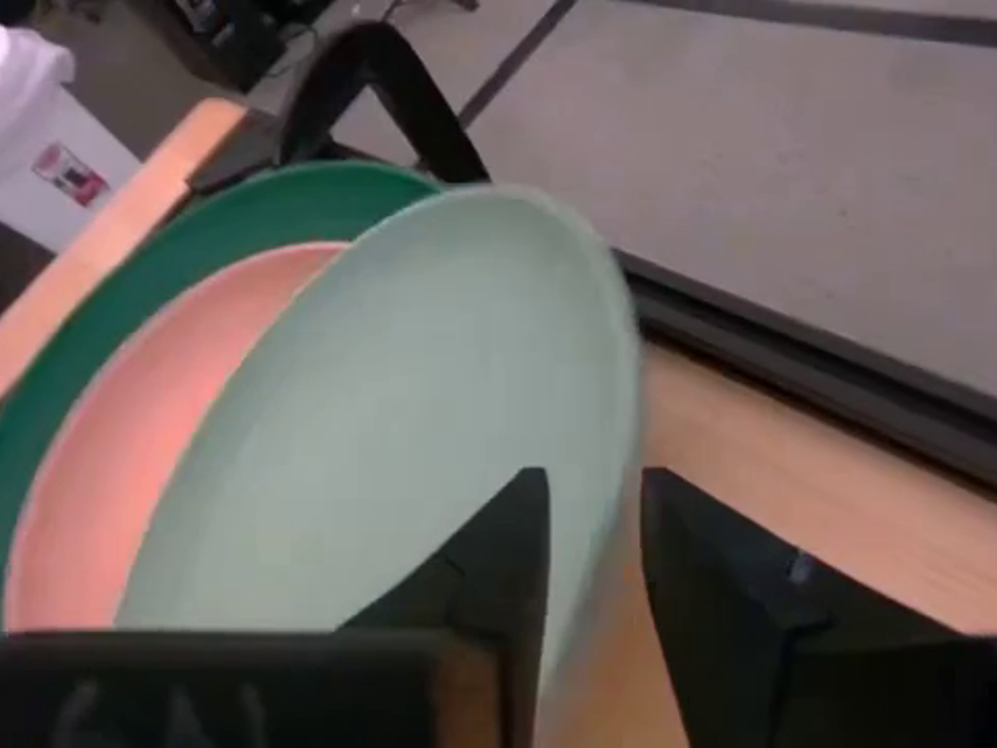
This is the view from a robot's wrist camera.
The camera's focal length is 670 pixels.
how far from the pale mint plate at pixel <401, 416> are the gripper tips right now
That's about 10cm.
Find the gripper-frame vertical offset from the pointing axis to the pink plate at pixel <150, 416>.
Move 6cm down.
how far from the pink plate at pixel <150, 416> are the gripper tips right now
That's about 24cm.
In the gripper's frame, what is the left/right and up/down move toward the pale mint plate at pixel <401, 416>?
It's 5cm to the left and 2cm down.
